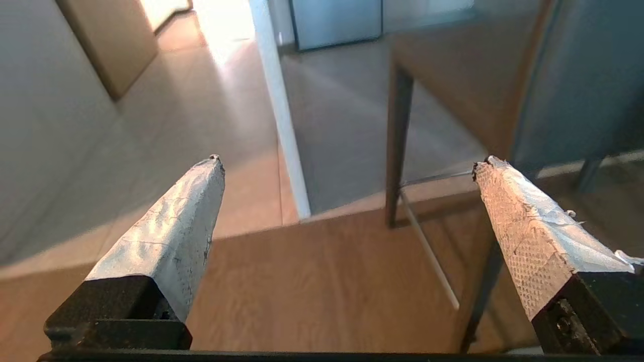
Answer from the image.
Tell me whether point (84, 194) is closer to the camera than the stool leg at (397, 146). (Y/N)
N

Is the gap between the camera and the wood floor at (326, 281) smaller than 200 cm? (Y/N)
Y

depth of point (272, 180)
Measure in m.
About 1.240 m.

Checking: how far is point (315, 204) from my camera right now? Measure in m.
I'd say 1.113 m.

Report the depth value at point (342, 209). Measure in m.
Point (342, 209) sits about 1.083 m away.

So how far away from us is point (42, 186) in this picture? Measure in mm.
It's 1203 mm away.

